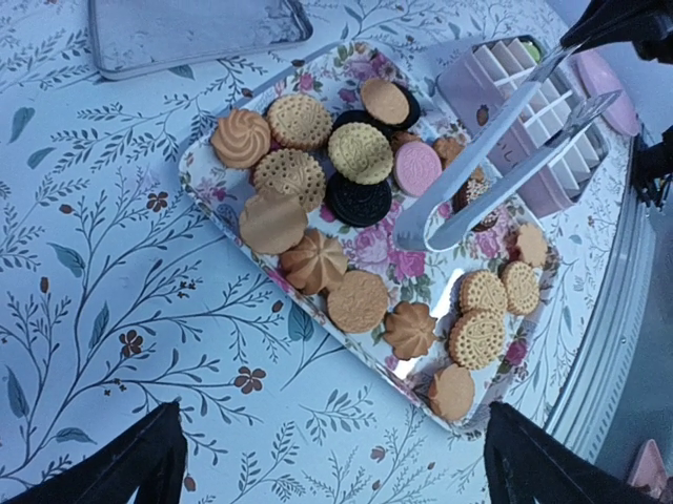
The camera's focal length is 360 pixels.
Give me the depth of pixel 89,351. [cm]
17.3 cm
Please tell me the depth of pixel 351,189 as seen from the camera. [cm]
23.9 cm
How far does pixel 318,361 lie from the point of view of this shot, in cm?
22.2 cm
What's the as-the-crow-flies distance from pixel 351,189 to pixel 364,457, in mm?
184 mm
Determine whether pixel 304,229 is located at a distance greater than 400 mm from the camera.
No
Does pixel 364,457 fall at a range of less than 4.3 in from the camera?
No
